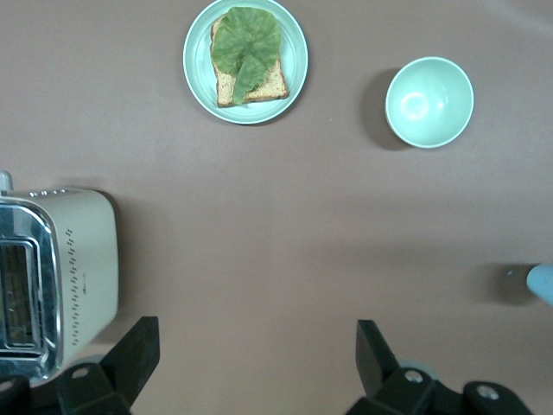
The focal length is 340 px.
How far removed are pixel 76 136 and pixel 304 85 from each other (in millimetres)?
398

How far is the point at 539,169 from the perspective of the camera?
0.574 m

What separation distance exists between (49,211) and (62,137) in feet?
0.673

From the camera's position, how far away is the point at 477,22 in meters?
0.542

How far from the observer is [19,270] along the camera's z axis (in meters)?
0.435

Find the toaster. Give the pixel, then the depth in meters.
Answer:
[56,277], 0.426 meters

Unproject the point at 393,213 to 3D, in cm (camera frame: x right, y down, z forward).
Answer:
(20.0, 0.5, 58.6)

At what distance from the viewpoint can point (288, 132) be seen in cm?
56.8

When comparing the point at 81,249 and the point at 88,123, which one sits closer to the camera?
the point at 81,249

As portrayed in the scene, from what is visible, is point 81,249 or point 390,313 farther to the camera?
point 390,313

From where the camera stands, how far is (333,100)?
56.0 centimetres

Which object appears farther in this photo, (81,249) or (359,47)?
(359,47)

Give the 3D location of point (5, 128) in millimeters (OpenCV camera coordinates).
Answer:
(-467, -141, 567)

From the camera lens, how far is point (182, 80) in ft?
1.824

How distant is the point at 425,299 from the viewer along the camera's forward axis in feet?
1.993

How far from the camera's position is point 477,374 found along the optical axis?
2.062 feet

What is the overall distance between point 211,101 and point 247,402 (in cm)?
55.6

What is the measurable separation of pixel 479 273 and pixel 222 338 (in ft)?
1.584
